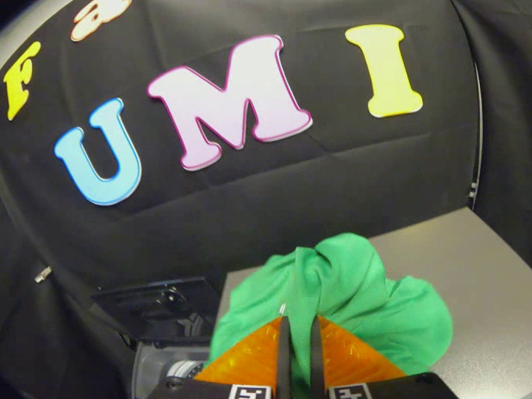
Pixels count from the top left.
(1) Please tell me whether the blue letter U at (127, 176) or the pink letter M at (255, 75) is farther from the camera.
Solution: blue letter U
